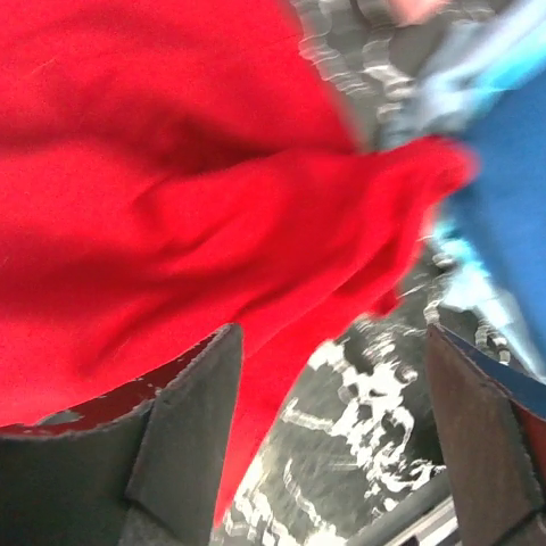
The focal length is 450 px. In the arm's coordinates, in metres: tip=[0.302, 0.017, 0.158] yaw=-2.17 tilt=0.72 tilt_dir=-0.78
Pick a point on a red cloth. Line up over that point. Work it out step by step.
Red cloth: pixel (171, 187)
Spot straight below the gripper: (305, 283)
Gap right in the picture: about -0.070 m
Gap up in the picture: about 0.054 m
Picture right, in the arm's axes = (cos(yaw), sin(yaw)) = (cos(-2.17), sin(-2.17)) = (-0.564, -0.826)
Picture up, in the arm's axes = (-sin(yaw), cos(yaw)) = (0.826, -0.564)
Move = gap right * picture right + gap up * picture up = -0.070 * (-0.564, -0.826) + 0.054 * (0.826, -0.564) = (0.084, 0.027) m
Goal = tip + move = (0.302, 0.017) + (0.084, 0.027) = (0.386, 0.044) m
Length of the move = sqrt(0.084^2 + 0.027^2) = 0.088 m
Lined up to begin with (within 0.02 m)? 0.088 >= 0.02, so no
